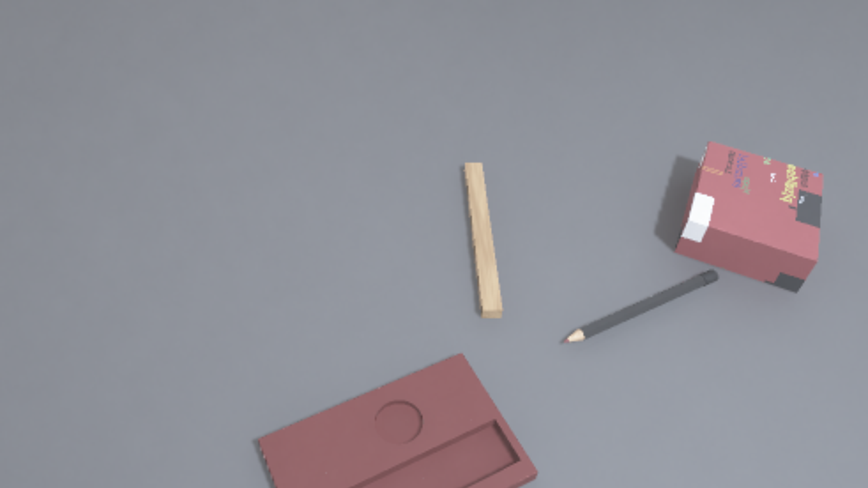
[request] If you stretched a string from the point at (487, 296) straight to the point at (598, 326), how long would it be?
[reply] 7.6 cm
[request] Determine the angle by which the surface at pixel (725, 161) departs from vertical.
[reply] 90°
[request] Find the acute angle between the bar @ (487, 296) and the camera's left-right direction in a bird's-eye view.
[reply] 87°
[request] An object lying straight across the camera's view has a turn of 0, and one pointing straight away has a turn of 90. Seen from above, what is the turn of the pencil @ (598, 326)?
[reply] 28°
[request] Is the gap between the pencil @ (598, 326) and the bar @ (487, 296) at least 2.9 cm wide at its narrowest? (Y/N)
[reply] Y
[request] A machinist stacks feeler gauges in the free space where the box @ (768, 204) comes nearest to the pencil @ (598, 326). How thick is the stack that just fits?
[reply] 1.1 cm
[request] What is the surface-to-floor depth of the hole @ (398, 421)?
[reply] 0.4 cm
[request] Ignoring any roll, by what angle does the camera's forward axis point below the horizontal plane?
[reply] 47°
